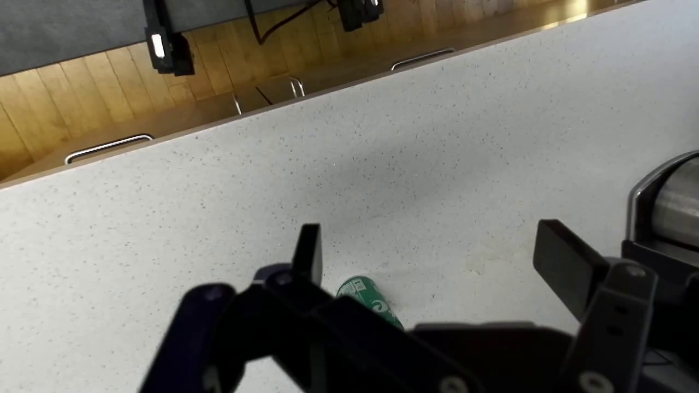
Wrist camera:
point (507, 306) observed depth	61.4 cm
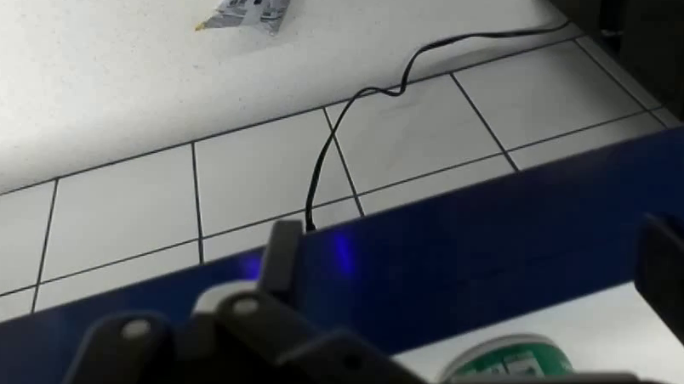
point (401, 248) observed depth	26.9 cm
